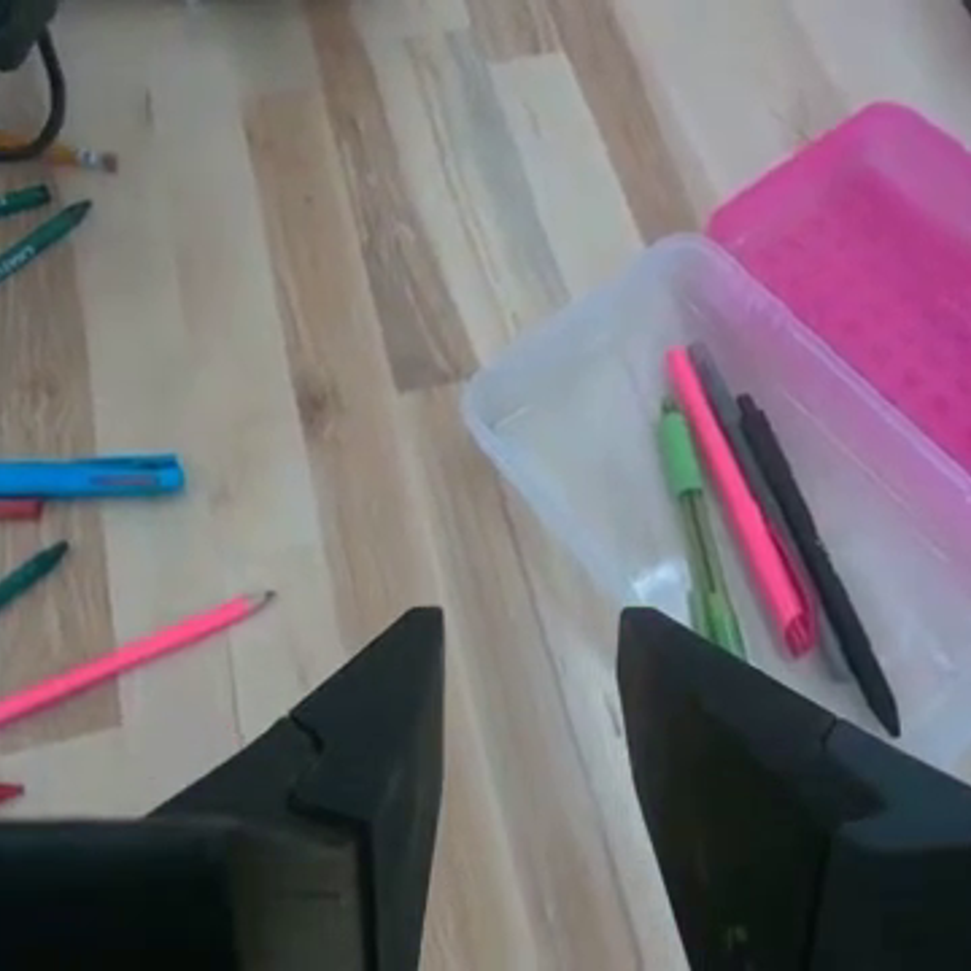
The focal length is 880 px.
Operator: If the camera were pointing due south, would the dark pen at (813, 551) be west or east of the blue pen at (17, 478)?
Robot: west
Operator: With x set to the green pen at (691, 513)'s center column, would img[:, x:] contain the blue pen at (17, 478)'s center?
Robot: no
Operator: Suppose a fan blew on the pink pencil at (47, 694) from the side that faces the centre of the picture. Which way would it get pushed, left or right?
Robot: left
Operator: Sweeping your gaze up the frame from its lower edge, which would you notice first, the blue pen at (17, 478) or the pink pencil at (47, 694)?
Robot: the pink pencil
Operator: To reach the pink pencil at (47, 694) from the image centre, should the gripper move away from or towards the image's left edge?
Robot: towards
